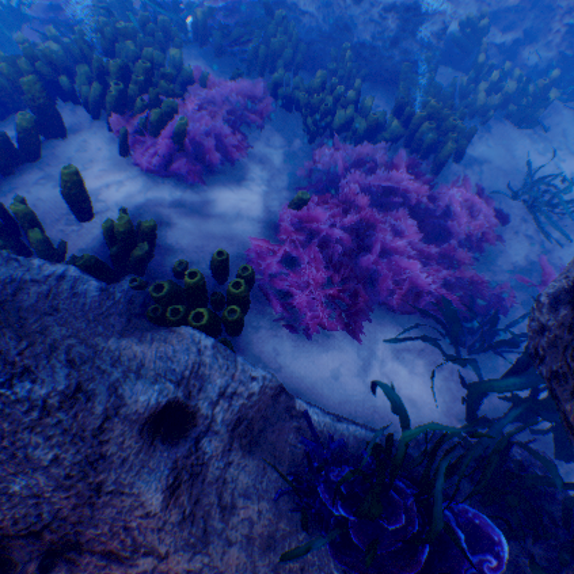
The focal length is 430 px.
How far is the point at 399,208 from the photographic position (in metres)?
5.42

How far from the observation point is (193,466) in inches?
120

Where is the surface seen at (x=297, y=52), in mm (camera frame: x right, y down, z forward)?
(224, -4143, 7700)

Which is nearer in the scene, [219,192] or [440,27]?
[219,192]

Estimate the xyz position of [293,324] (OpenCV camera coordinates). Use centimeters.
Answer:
(9, 39, 441)

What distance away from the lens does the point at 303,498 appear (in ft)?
10.0

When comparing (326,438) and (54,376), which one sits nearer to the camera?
(54,376)

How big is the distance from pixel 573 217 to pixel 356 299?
15.7ft

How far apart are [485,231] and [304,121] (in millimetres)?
3145

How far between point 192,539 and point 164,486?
37 centimetres

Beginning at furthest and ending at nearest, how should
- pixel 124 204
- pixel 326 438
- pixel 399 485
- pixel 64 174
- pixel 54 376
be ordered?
pixel 124 204, pixel 64 174, pixel 326 438, pixel 399 485, pixel 54 376

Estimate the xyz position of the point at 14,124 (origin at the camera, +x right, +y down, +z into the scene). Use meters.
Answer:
(-3.60, -2.17, 6.19)

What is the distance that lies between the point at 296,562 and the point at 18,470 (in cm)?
174

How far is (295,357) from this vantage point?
13.9 feet

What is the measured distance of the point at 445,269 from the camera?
535 cm

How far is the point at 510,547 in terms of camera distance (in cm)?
318

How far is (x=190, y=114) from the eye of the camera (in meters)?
5.41

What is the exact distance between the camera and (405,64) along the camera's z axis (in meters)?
7.13

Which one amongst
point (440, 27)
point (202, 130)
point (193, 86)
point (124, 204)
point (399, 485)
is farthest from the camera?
point (440, 27)

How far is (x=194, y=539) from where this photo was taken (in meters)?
2.79

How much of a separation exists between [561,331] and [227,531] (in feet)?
8.65

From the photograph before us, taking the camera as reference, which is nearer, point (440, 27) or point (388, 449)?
point (388, 449)

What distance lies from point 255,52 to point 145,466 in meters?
6.75
